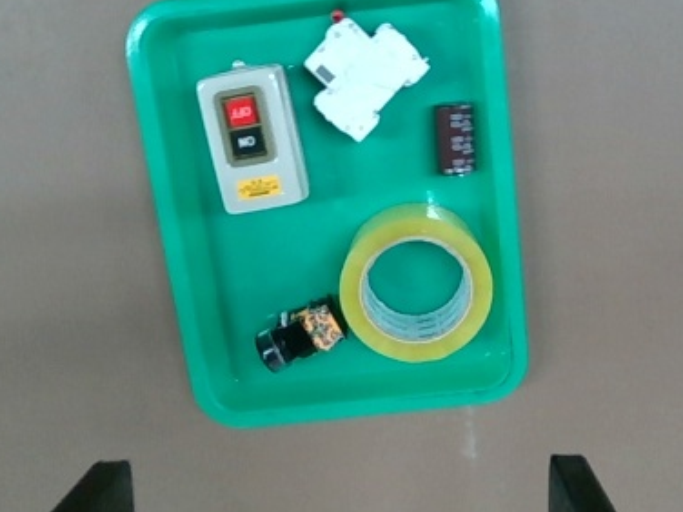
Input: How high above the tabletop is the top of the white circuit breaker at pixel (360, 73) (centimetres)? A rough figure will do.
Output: 4 cm.
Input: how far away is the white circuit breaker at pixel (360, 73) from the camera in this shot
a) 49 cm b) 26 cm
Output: a
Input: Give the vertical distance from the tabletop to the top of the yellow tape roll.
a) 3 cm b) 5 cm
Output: b
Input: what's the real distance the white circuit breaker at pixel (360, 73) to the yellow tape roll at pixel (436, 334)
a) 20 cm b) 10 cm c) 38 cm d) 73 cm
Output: a
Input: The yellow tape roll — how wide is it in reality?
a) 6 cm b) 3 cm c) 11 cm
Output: c
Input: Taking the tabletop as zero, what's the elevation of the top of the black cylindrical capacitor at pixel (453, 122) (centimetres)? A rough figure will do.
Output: 3 cm.
